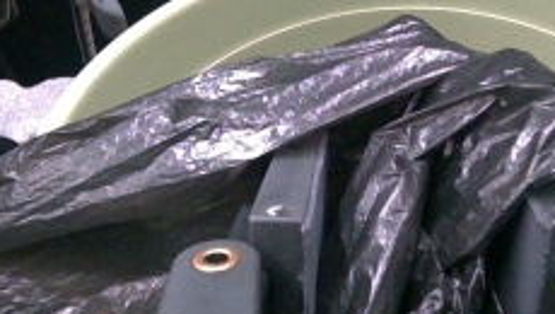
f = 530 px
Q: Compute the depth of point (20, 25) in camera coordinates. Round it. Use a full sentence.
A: The photo places point (20, 25) at a depth of 1.26 meters.
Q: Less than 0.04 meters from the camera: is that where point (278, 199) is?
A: Nope
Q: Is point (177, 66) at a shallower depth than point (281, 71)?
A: Nope
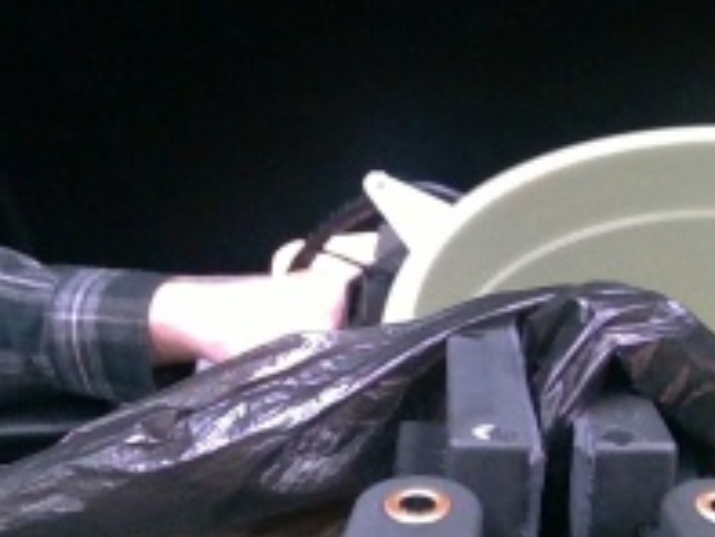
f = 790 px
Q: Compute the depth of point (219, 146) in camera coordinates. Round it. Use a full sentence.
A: The photo places point (219, 146) at a depth of 1.26 meters.
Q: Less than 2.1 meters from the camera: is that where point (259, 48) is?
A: Yep
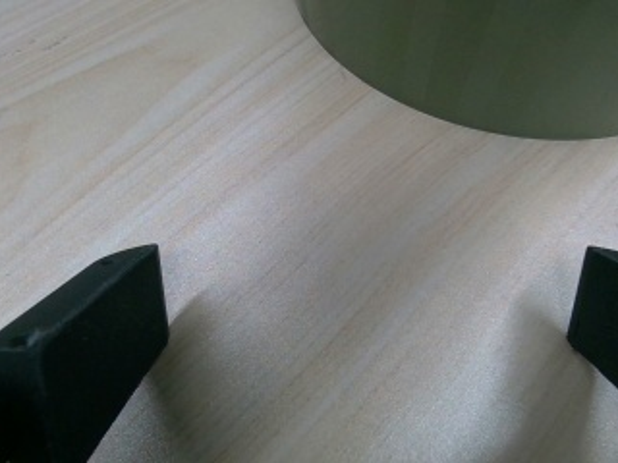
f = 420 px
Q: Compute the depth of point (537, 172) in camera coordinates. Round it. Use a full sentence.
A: The photo places point (537, 172) at a depth of 0.11 meters.
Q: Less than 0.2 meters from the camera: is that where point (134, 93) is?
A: Yep
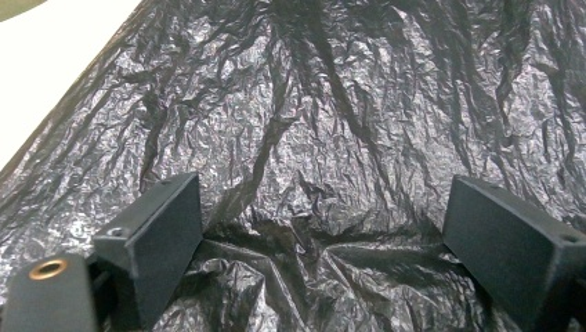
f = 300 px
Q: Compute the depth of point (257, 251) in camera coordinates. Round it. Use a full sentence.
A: The photo places point (257, 251) at a depth of 0.12 meters.
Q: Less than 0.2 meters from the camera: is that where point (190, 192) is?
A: Yep
